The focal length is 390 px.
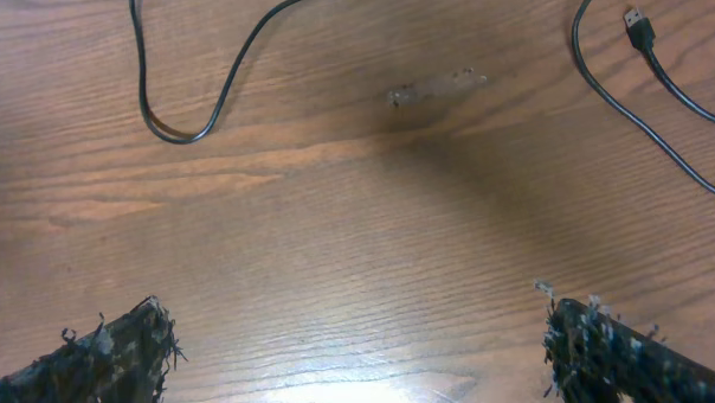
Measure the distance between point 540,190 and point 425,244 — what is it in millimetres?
98

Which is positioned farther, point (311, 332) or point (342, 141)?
point (342, 141)

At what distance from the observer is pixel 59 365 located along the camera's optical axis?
0.221 ft

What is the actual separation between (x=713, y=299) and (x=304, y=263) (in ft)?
0.97

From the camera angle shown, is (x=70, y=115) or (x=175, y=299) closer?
(x=175, y=299)

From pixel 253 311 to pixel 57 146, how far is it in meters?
0.23

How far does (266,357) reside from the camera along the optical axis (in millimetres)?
293

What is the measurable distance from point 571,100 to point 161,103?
345 mm

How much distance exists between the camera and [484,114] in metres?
0.31

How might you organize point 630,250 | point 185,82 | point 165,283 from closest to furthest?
point 630,250
point 165,283
point 185,82

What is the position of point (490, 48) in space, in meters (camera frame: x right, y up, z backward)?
(0.110, 0.127, -0.320)

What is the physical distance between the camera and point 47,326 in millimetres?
309

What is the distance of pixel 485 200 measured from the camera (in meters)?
0.30

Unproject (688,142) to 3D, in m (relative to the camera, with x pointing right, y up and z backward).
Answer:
(0.251, 0.045, -0.295)

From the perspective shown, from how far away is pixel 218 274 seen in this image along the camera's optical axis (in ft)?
1.00

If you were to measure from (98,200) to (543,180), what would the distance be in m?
0.37

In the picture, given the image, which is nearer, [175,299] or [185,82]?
[175,299]

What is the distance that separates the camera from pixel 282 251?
306 mm

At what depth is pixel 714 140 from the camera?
294 millimetres

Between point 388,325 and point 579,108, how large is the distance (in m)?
0.23

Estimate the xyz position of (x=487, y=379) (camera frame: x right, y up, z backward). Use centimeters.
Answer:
(9.4, -12.9, -28.0)

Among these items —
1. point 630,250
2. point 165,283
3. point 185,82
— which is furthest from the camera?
point 185,82

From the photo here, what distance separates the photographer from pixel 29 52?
1.161 ft
